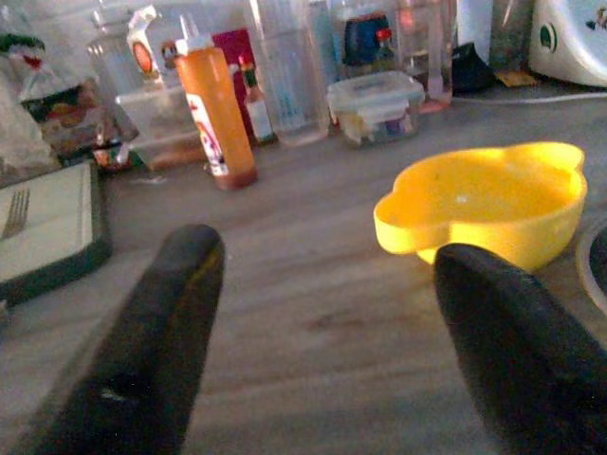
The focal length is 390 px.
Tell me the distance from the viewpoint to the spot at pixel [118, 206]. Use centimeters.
approximately 47.4 cm
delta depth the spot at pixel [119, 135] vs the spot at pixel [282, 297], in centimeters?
approximately 34.1 cm
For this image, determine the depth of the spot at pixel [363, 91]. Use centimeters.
approximately 48.0 cm
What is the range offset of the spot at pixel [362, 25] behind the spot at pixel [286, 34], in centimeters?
approximately 11.3 cm
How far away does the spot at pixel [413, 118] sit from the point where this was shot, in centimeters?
approximately 46.3 cm
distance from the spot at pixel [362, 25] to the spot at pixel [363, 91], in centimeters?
approximately 19.0 cm
